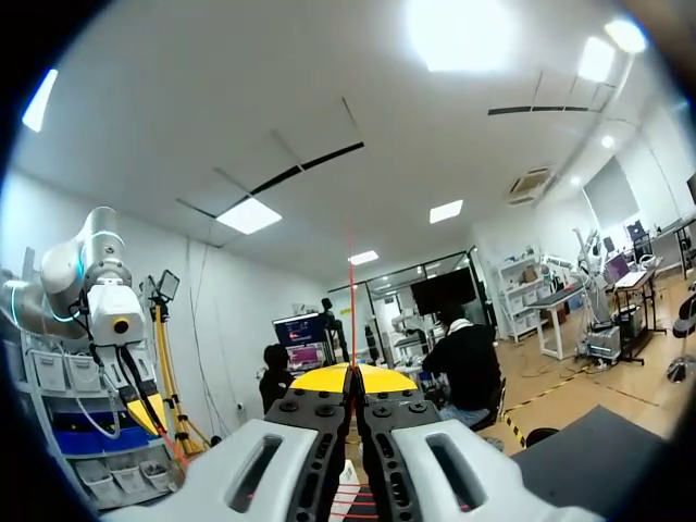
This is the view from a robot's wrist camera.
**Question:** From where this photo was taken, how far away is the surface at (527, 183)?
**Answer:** 10 ft

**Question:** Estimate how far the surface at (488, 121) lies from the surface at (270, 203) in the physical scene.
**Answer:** 8 ft

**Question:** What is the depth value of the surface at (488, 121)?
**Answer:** 5 ft

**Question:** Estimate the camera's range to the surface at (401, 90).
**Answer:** 4 ft

